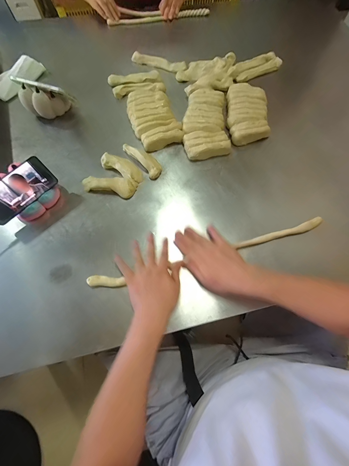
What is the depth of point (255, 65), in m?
0.741
